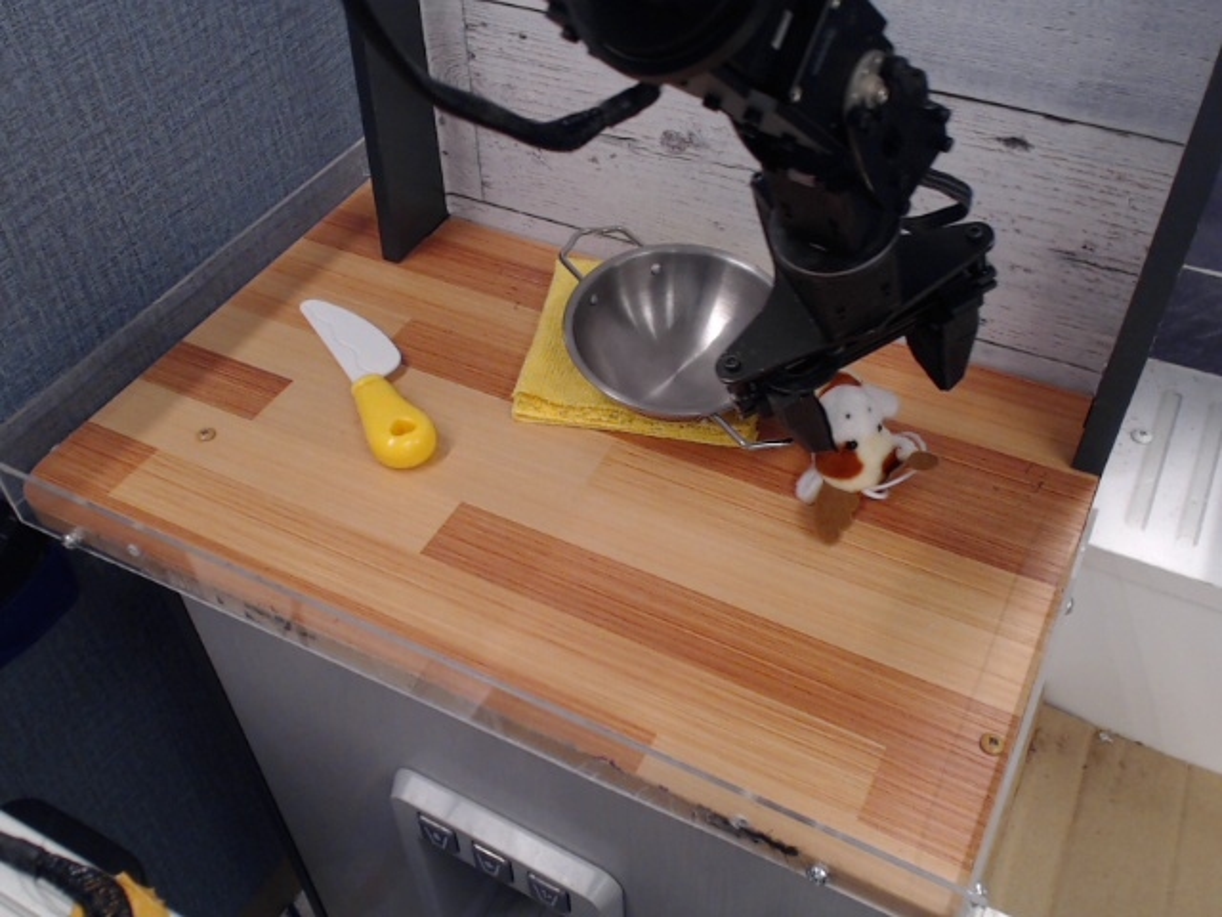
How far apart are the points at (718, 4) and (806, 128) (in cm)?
5.8
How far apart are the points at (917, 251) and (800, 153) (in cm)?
8.6
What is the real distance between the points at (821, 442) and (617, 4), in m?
0.24
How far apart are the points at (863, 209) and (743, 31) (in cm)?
11.3
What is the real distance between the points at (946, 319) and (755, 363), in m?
0.07
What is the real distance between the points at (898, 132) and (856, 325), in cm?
8.3
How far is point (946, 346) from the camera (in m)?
0.41
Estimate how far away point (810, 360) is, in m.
0.41
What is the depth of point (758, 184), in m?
0.37
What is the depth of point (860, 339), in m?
0.39
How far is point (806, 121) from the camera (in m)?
0.28
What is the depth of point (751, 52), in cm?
23.3
